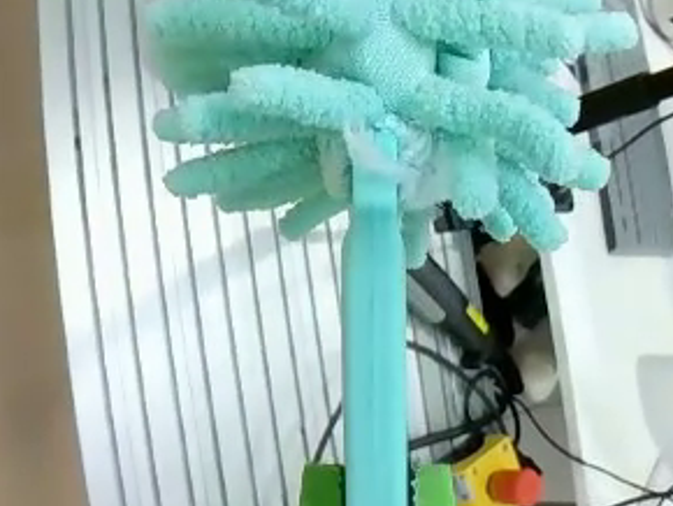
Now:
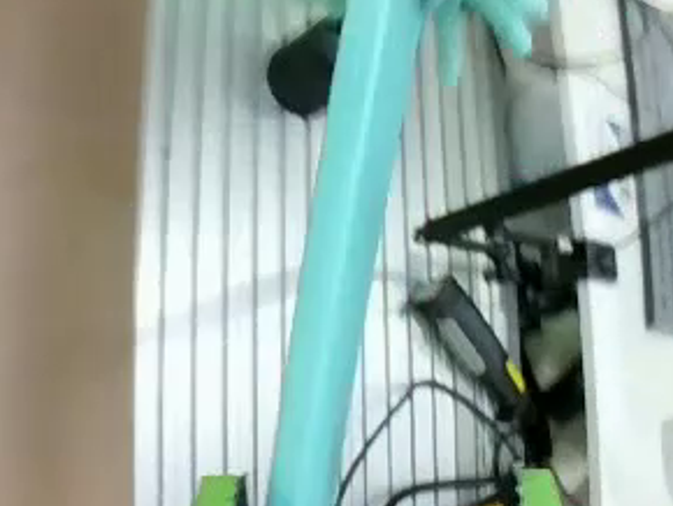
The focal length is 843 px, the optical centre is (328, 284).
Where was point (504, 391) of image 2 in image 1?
[467, 335]
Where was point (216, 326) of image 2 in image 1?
[157, 319]
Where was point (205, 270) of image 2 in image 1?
[138, 263]
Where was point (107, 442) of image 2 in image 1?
[57, 485]
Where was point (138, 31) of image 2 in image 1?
[24, 32]
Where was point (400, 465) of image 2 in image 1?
hidden
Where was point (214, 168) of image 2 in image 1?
[133, 151]
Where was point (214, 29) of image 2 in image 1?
out of view
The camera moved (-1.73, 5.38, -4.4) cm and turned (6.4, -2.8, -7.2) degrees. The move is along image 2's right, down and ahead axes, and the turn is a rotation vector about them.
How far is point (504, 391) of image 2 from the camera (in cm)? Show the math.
In image 1: (467, 335)
Lens distortion: small
With the camera's turn undone = (467, 335) rotated by (-6.4, 2.8, 7.2) degrees = (498, 451)
Shift in y = 451 − 391 = 60 px
Pixels from centre = 451 − 284 = 167 px
Depth = (focal length × move down − pixels from centre × move ahead) / shift = (843 × 5.38 − 167 × (-4.4)) / 60 = (4535.34 − (-734.8)) / 60 = 5270.14 / 60 = 87.8 cm
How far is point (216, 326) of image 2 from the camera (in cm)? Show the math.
In image 1: (157, 319)
Lens distortion: small
With the camera's turn undone = (157, 319) rotated by (-6.4, 2.8, 7.2) degrees = (189, 394)
Shift in y = 394 − 326 = 68 px
Pixels from centre = 394 − 284 = 110 px
Depth = (focal length × move down − pixels from centre × move ahead) / shift = (843 × 5.38 − 110 × (-4.4)) / 68 = (4535.34 − (-484)) / 68 = 5019.34 / 68 = 73.8 cm
